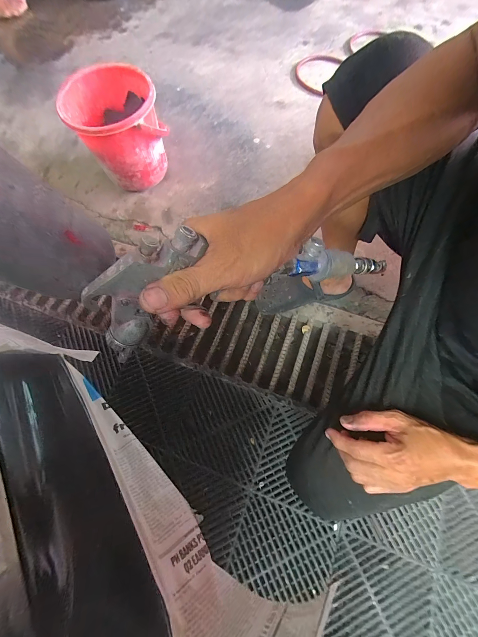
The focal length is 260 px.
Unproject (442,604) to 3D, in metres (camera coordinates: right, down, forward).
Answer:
(0.405, 0.569, 0.522)

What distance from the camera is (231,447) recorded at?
61.8cm

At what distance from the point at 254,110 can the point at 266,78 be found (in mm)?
200

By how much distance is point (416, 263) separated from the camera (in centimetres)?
35.4

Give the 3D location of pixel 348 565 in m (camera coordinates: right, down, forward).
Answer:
(0.224, 0.507, 0.538)

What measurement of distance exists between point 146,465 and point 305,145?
103.7cm

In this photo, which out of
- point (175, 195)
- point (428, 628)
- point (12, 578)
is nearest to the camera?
point (12, 578)

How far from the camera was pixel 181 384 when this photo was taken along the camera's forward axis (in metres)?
0.659

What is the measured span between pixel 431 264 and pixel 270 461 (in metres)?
0.510

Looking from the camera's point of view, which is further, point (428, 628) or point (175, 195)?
point (175, 195)

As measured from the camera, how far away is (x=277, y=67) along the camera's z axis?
1079mm

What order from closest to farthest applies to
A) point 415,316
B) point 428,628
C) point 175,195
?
point 415,316 < point 428,628 < point 175,195

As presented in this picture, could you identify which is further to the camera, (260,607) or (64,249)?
(260,607)

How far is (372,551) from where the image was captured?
54.6cm

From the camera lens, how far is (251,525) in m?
0.566

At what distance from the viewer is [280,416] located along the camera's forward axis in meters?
0.631

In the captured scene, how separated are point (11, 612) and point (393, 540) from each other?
659 mm

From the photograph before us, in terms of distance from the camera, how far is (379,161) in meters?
0.225

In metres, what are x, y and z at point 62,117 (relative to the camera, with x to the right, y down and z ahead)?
(-0.467, -0.530, 0.693)

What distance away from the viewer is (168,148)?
0.931 m

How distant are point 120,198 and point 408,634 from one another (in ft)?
4.198

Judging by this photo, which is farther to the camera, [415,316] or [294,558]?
[294,558]

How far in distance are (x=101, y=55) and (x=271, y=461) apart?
218.7cm
